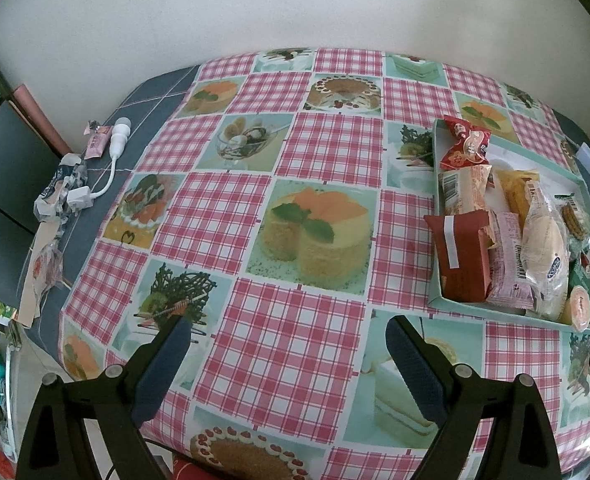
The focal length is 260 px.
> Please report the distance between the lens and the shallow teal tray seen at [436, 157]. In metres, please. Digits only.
0.250
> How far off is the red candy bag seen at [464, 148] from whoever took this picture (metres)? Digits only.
0.228
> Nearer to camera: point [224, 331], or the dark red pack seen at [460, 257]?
dark red pack seen at [460, 257]
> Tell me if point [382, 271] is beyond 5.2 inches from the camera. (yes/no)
yes
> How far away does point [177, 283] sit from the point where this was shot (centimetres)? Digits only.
24.5
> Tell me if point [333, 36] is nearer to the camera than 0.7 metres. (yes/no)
yes
